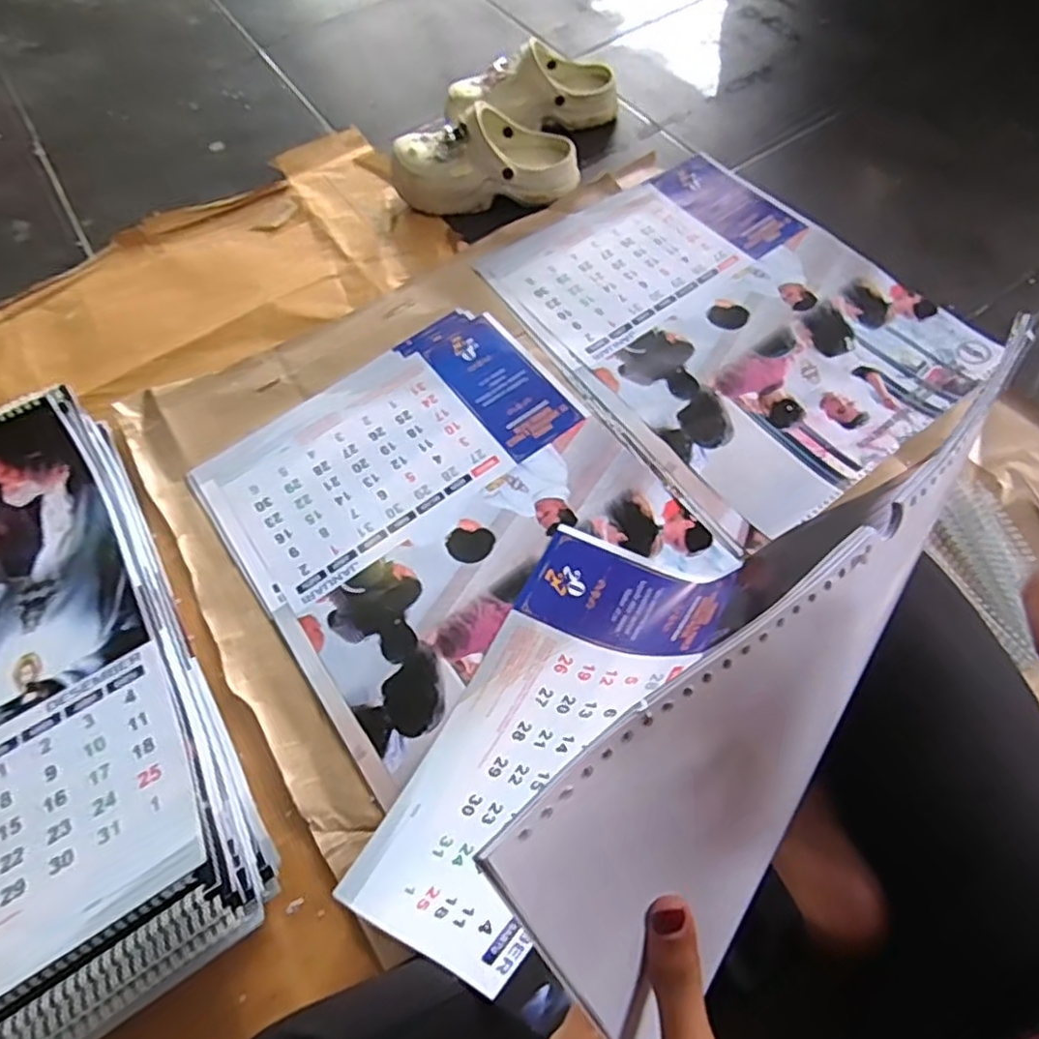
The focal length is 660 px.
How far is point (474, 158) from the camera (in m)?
0.875
